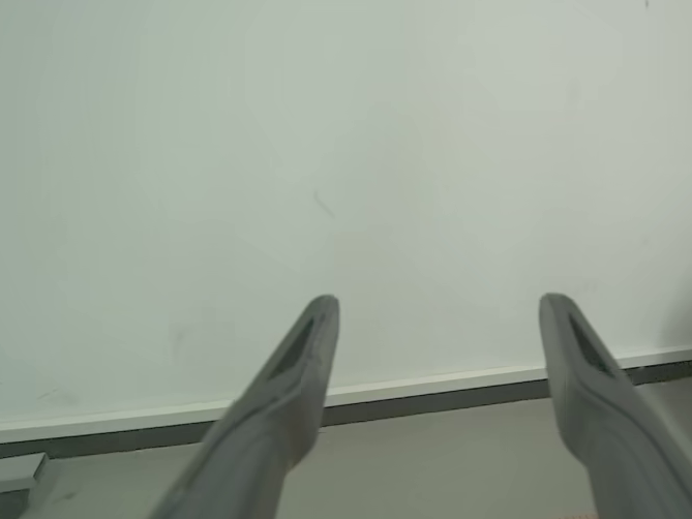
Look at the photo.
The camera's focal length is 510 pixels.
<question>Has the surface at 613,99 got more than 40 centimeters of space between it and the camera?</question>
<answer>Yes.</answer>
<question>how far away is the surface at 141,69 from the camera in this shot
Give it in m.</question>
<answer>0.570 meters.</answer>
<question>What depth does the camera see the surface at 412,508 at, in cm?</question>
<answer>64.7 centimeters.</answer>
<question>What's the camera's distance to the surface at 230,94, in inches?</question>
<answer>22.9 inches.</answer>
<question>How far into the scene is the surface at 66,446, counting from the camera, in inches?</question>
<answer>30.3 inches.</answer>
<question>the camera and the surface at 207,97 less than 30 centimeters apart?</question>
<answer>No.</answer>
